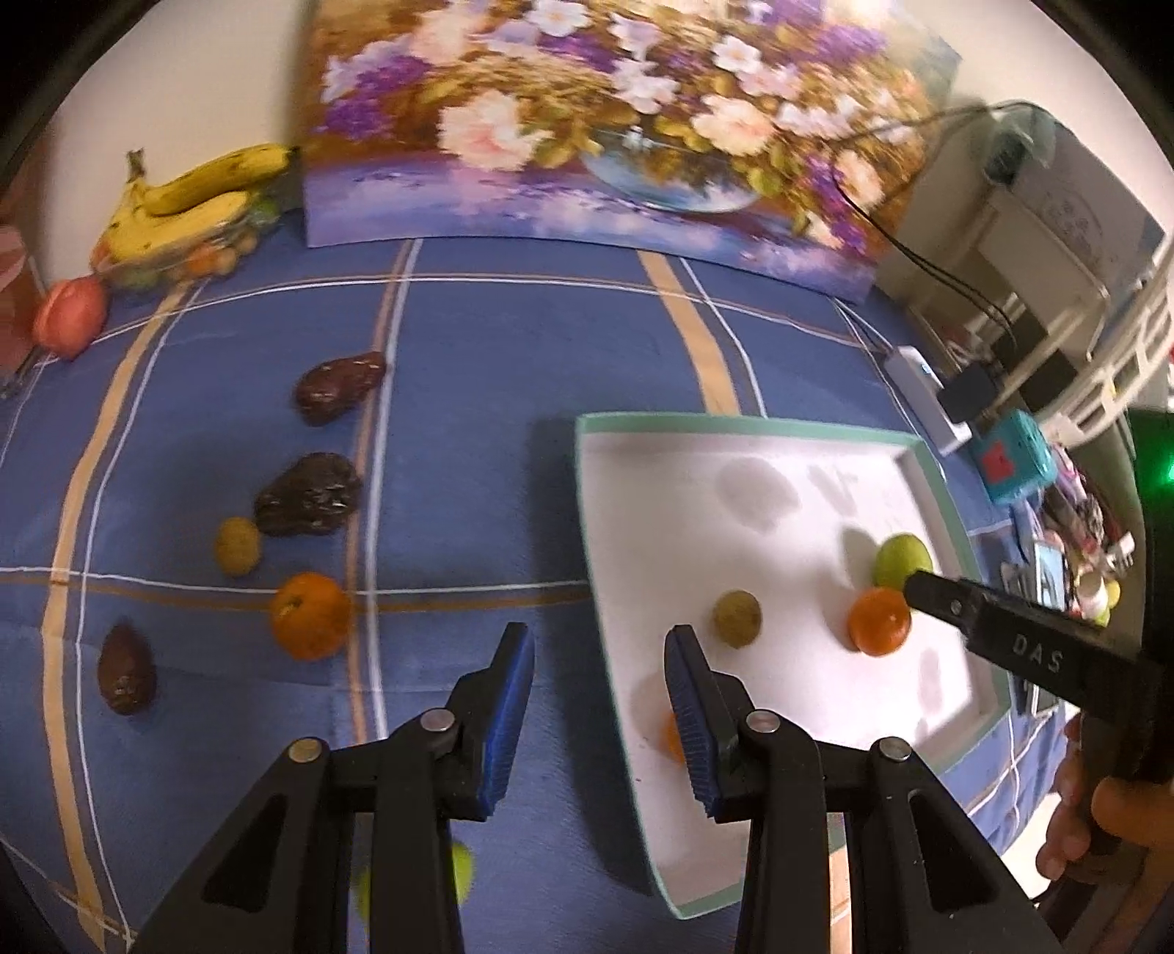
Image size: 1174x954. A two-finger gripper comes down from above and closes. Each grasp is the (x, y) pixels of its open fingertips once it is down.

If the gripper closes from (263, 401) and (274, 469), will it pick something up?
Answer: No

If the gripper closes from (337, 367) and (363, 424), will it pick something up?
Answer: Yes

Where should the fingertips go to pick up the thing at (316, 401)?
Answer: [[318, 361], [334, 457]]

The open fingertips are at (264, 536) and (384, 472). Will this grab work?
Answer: No

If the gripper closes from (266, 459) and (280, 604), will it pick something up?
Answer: No

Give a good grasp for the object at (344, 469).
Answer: [[280, 473], [300, 566]]

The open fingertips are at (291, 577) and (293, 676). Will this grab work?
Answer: Yes

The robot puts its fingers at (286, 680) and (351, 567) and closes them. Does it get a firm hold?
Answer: Yes

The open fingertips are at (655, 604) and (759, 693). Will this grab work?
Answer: No

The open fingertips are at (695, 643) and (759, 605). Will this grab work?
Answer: Yes

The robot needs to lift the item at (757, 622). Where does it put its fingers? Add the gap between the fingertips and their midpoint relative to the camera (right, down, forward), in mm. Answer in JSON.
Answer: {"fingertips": [[677, 578], [776, 664]], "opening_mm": 69, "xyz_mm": [66, 52, 209]}

